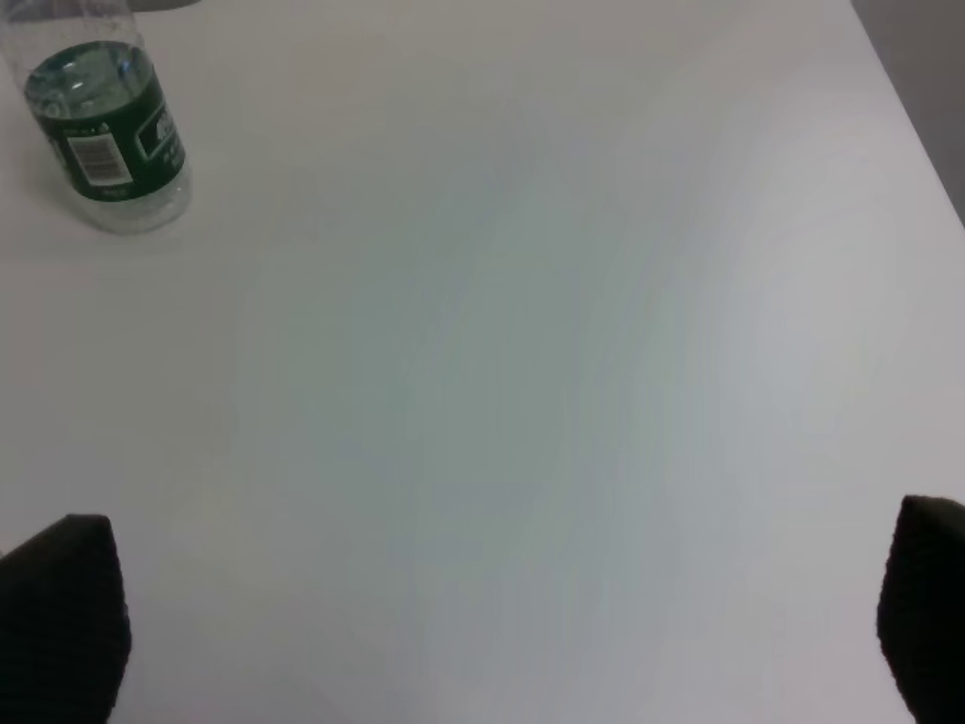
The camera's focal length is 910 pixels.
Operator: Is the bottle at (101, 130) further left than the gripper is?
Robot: Yes
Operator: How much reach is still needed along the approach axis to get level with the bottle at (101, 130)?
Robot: 31.3 centimeters
